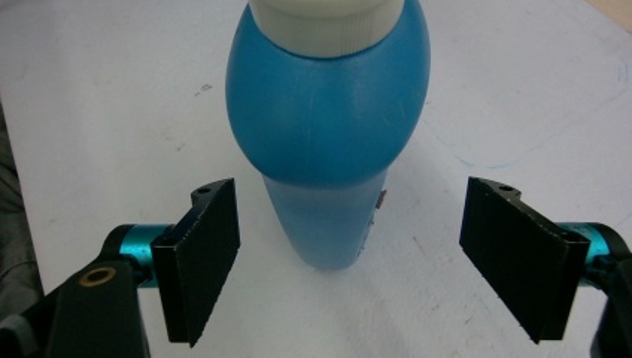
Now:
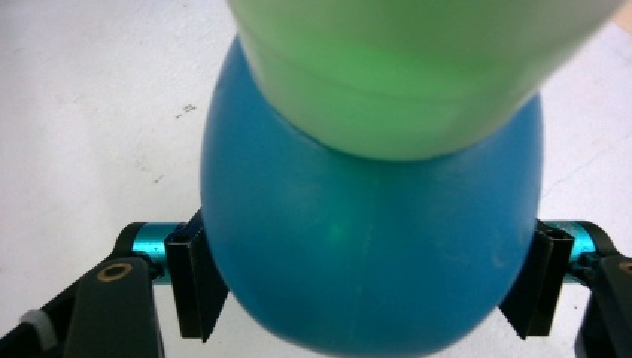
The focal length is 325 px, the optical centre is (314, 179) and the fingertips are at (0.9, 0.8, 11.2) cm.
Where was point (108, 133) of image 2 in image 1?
[137, 109]
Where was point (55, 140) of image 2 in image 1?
[93, 115]
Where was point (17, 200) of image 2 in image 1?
[63, 164]
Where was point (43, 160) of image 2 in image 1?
[83, 131]
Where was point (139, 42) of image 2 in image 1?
[162, 30]
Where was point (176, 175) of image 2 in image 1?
[196, 143]
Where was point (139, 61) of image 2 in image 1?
[162, 47]
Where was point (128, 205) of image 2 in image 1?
[157, 167]
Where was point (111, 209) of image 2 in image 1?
[142, 171]
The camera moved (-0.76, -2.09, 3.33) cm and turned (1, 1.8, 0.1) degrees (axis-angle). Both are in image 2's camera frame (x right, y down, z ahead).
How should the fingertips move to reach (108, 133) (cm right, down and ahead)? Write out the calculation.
In image 1: (137, 109)
Lens distortion: small
Without the rotation = (137, 109) rotated by (-1, -1.8, -0.1) degrees = (124, 114)
Disparity in y = 114 - 133 = -19 px
Pixels from centre = 114 - 179 = -65 px
Depth = (focal length × move down - pixels from centre × move ahead) / disparity = (325 × (-2.09) - (-65) × 3.33) / (-19) = (-679.25 - (-216.45)) / (-19) = -462.8 / (-19) = 24.4 cm
Right of the camera ≈ -15.7 cm
Down from the camera ≈ -3.5 cm
From the fingertips = (right, down, depth) - fingertips = (-15.7, -3.5, 24.4) - (0.9, 0.8, 11.2) = (-16.6, -4.3, 13.2) cm
If I closed now, would that point be between the fingertips? no
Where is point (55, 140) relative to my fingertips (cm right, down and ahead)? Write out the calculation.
In image 1: (93, 115)
Lens distortion: small
Without the rotation = (93, 115) rotated by (-1, -1.8, -0.1) degrees = (78, 120)
Disparity in x = 78 - 55 = 23 px
Pixels from centre = 78 - 314 = -236 px
Depth = (focal length × move right - pixels from centre × move ahead) / disparity = (325 × (-0.76) - (-236) × 3.33) / 23 = (-247 - (-785.88)) / 23 = 538.88 / 23 = 23.4 cm
Right of the camera ≈ -18.9 cm
Down from the camera ≈ -2.8 cm
From the fingertips = (right, down, depth) - fingertips = (-18.9, -2.8, 23.4) - (0.9, 0.8, 11.2) = (-19.8, -3.6, 12.2) cm
If I closed now, would that point be between the fingertips? no
